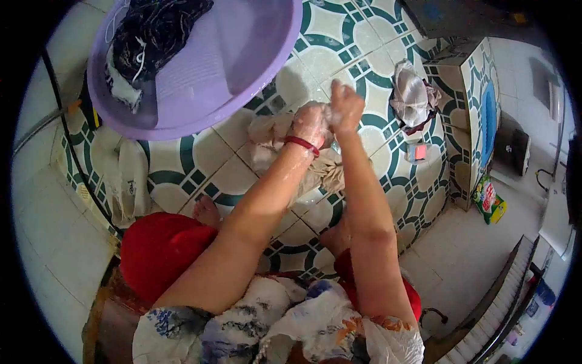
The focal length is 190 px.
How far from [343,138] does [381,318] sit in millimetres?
307

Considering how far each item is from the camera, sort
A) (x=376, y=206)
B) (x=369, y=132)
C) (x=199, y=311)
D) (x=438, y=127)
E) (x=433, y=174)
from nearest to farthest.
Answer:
1. (x=199, y=311)
2. (x=376, y=206)
3. (x=369, y=132)
4. (x=438, y=127)
5. (x=433, y=174)

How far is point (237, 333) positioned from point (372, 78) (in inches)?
26.29

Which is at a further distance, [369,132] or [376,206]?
[369,132]

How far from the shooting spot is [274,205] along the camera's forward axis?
305 millimetres

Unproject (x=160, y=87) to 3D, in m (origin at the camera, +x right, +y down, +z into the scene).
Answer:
(-0.269, -0.188, 0.259)

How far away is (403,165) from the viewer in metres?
0.65

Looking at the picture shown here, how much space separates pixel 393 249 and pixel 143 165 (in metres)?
0.62

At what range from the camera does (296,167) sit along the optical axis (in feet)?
1.06

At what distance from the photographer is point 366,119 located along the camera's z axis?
0.54 meters

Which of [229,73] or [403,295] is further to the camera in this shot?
[229,73]

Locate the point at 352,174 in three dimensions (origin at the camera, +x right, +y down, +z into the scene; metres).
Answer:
(0.104, -0.014, 0.335)

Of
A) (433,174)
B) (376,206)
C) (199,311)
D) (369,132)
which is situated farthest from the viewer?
(433,174)

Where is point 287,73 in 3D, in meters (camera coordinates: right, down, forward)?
(-0.024, -0.290, 0.435)

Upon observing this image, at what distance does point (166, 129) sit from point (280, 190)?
243mm

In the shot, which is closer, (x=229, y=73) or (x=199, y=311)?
(x=199, y=311)

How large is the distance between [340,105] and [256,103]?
0.24 metres

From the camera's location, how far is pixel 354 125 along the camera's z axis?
33.0cm

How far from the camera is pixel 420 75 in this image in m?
0.49

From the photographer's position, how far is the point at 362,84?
0.49 meters

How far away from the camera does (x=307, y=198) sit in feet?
1.96

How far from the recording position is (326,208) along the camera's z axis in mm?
630

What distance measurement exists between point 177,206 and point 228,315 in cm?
43.2
